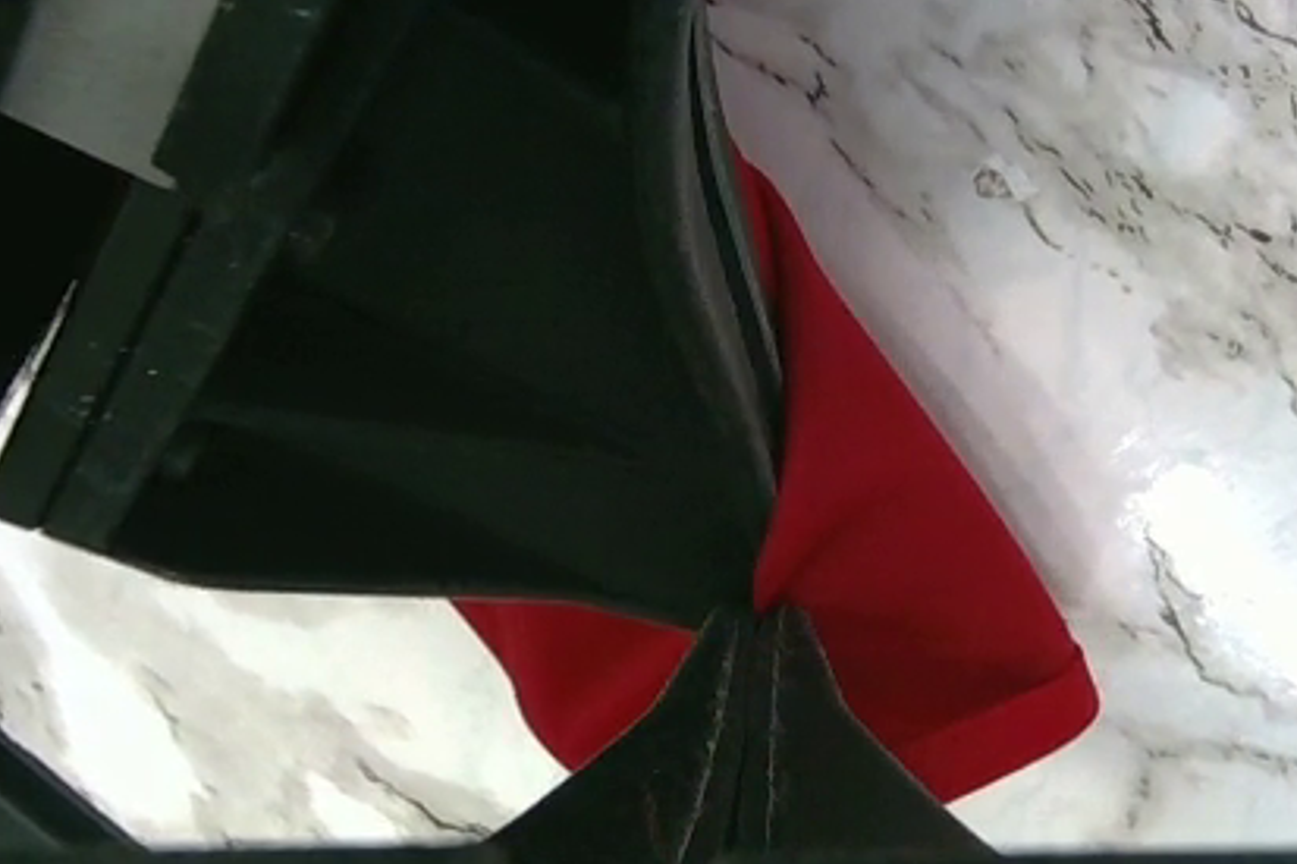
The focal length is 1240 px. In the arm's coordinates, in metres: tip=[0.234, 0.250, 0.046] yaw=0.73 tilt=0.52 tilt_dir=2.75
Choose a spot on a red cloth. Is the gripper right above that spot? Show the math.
Red cloth: pixel (953, 655)
Spot straight below the gripper: (823, 525)
Offset right in the picture ≈ 0.022 m
Offset up in the picture ≈ -0.002 m
Picture right, in the arm's axes = (cos(yaw), sin(yaw)) = (cos(0.73), sin(0.73)) = (0.745, 0.667)
Picture up, in the arm's axes = (-sin(yaw), cos(yaw)) = (-0.667, 0.745)
Move = offset right * picture right + offset up * picture up = 0.022 * (0.745, 0.667) + (-0.002) * (-0.667, 0.745) = (0.018, 0.013) m
Goal = tip + move = (0.234, 0.250) + (0.018, 0.013) = (0.252, 0.263) m
Distance to move = sqrt(0.018^2 + 0.013^2) = 0.022 m
Lined up (within 0.02 m)? 0.022 >= 0.02, so no
